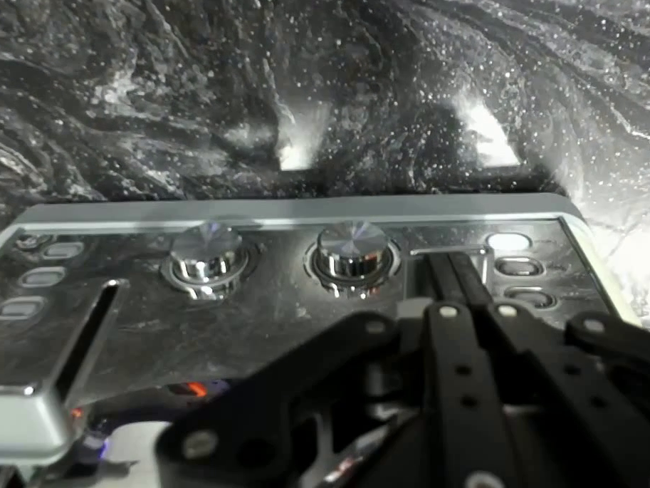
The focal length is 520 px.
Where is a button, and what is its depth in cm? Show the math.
Position in the image: (507, 243)
Endpoints: (487, 242), (531, 242)
Size in pixels = 531 - 487 = 44 px
True size ≈ 1.7 cm
Depth = focal length × true size / size in pixels = 520 × 1.7 / 44 = 20.1 cm
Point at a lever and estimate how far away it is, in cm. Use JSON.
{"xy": [0, 419], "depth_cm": 12.9}
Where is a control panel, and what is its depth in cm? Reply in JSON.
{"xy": [260, 324], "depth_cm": 18.2}
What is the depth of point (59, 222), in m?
0.23
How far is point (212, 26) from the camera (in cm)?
21.4
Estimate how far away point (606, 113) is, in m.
0.23
